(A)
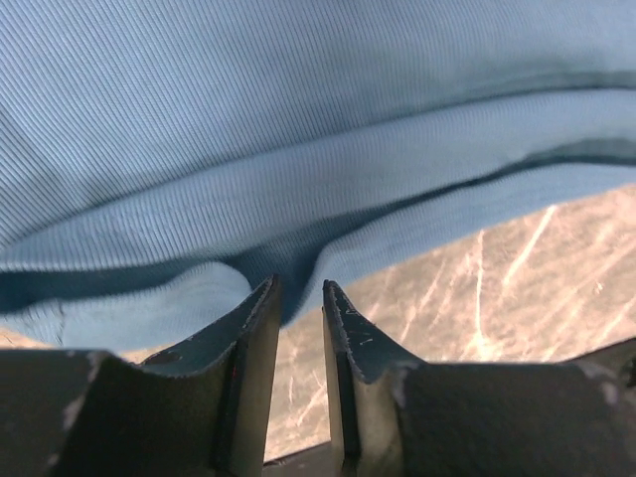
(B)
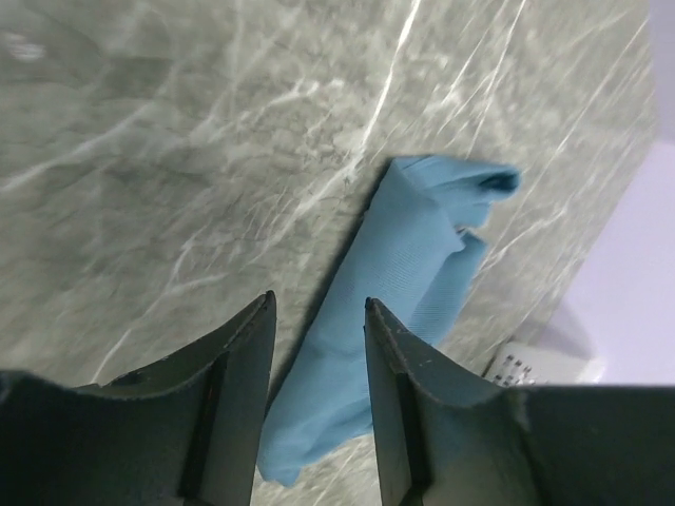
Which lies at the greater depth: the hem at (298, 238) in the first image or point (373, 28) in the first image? the hem at (298, 238) in the first image
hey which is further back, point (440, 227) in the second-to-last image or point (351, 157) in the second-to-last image point (440, 227) in the second-to-last image
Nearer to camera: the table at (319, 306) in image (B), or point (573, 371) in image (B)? the table at (319, 306) in image (B)
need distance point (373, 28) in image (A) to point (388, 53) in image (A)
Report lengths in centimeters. 1.0cm
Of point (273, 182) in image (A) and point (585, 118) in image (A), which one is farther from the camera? point (585, 118) in image (A)
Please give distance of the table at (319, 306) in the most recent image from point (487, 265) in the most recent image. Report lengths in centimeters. 22.7cm
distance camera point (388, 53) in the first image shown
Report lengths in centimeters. 13.7cm
